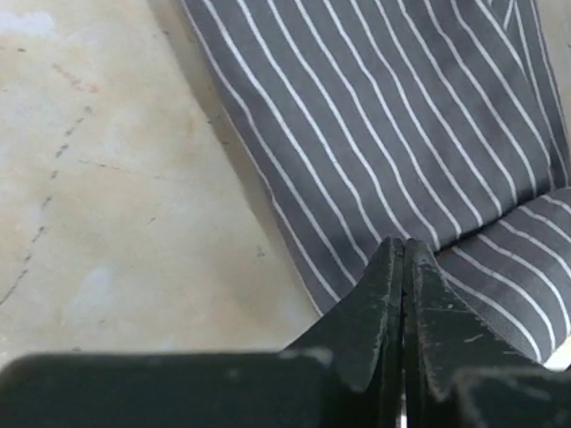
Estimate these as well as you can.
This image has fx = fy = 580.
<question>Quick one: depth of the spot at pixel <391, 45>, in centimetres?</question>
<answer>15.6 centimetres</answer>
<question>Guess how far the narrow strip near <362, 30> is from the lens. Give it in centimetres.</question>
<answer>15.3 centimetres</answer>
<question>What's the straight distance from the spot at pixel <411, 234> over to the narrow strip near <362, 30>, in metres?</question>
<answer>0.057 metres</answer>
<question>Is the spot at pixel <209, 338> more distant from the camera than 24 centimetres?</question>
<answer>Nope</answer>
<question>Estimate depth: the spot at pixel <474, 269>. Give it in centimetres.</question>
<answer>14.7 centimetres</answer>
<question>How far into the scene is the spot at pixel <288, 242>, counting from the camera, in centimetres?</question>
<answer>15.7 centimetres</answer>
